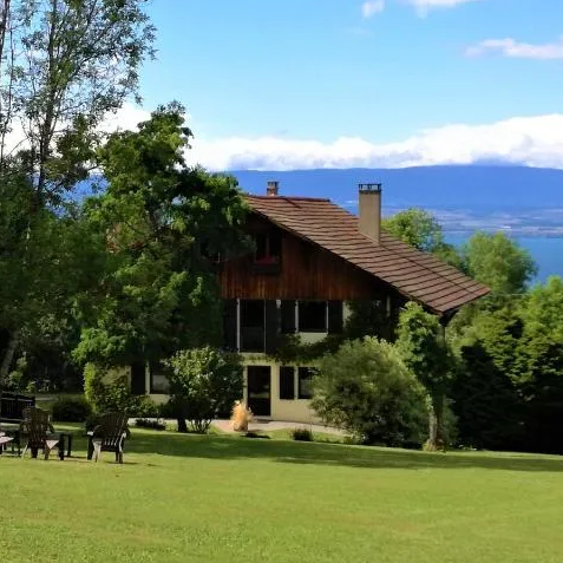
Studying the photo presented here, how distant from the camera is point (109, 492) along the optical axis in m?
13.8

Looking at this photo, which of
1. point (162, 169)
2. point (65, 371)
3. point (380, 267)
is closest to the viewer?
point (162, 169)

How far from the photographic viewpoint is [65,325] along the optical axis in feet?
121

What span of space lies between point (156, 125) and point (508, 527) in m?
19.9

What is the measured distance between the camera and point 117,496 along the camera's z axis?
13482mm

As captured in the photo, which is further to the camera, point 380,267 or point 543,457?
point 380,267

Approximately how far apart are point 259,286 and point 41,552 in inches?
1331

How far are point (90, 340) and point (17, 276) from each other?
1178 centimetres

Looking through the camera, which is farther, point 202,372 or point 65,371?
point 65,371

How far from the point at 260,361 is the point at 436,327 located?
1360cm

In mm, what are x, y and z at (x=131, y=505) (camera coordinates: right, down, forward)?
(-1843, 2756, 12739)

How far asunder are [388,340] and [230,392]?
29.6 feet

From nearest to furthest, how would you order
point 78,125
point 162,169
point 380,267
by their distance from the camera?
point 78,125 < point 162,169 < point 380,267

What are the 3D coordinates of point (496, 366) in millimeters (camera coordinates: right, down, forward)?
(7352, 2907, 35364)

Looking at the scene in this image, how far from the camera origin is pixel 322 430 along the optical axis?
125 feet

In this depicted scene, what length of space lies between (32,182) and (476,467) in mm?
12439

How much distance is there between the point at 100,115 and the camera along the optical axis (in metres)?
26.1

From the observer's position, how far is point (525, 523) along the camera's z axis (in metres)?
13.7

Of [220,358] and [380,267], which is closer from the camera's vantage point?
[220,358]

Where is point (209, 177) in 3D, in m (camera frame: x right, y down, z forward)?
(-2.37, -3.43, 33.93)

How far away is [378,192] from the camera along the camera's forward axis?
4567 cm

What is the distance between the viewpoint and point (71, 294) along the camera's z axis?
24.3 m

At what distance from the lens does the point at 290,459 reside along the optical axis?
900 inches
